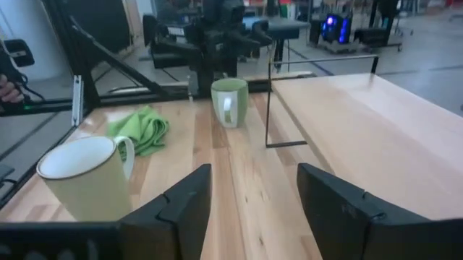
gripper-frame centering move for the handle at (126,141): Left by 19 cm and down by 9 cm
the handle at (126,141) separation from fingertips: 33 cm
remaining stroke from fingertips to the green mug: 42 cm
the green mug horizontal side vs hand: Left
